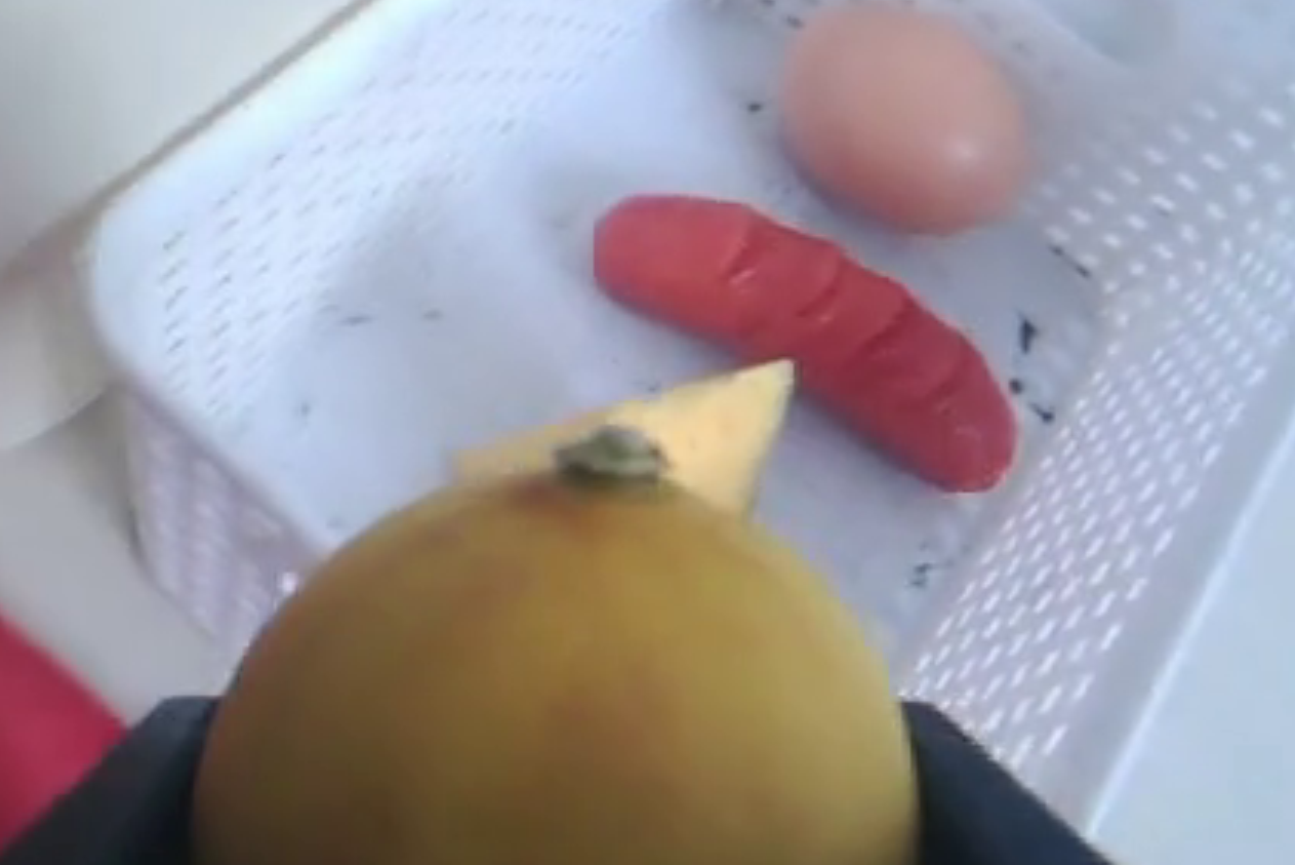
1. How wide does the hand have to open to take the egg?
approximately 0.051 m
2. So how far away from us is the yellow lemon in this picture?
approximately 0.086 m
